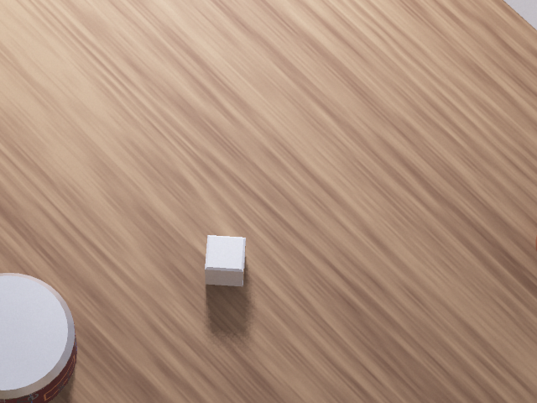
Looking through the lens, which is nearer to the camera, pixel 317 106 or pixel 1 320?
pixel 1 320

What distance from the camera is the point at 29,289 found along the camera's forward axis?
4.762 ft

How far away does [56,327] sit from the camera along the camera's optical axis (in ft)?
4.724

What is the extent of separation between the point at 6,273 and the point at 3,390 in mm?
80

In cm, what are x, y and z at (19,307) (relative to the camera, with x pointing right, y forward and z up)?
(-15.3, 144.6, -6.5)

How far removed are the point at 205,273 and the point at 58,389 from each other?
0.391ft

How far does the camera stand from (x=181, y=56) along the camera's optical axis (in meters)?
1.571

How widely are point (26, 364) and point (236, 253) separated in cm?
15.2

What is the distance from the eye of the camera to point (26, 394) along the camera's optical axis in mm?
1423

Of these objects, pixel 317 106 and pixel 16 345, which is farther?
pixel 317 106

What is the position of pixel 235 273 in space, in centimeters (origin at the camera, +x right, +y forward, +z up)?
(-2.1, 147.5, -4.5)

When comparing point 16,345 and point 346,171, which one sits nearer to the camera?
point 16,345

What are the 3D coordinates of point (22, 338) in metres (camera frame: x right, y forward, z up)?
(-0.151, 1.436, -0.084)

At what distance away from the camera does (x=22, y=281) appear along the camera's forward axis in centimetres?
145.4

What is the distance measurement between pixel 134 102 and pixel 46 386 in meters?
0.223

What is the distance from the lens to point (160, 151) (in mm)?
1538

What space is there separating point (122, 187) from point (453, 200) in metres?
0.216

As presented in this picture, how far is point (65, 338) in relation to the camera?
4.713 feet

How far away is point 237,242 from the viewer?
1481mm

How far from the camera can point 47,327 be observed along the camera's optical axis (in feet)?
4.723

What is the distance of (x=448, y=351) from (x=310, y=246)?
0.113m
